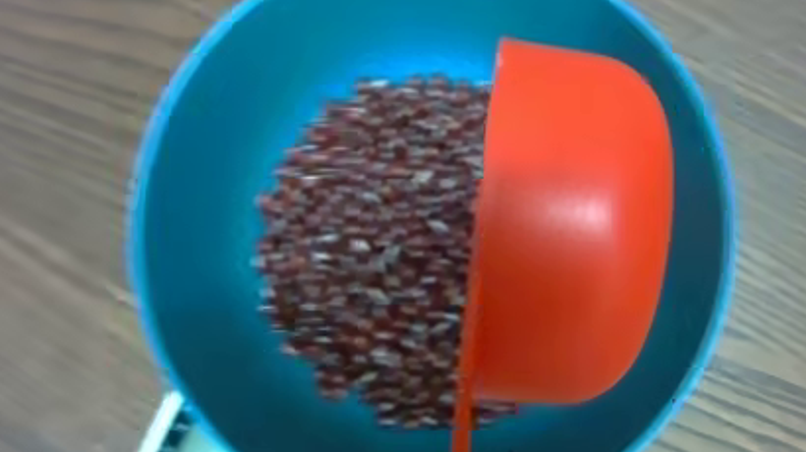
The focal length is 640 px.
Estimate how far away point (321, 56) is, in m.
0.213
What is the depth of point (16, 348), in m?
0.273
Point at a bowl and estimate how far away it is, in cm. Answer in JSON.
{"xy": [170, 183], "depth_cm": 18.4}
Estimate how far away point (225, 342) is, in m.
0.200
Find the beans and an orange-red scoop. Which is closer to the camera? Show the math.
Beans: pixel (364, 240), depth ≈ 21.9 cm
Orange-red scoop: pixel (573, 223), depth ≈ 10.6 cm
Compare the depths: 10.6 < 21.9
Closer: orange-red scoop
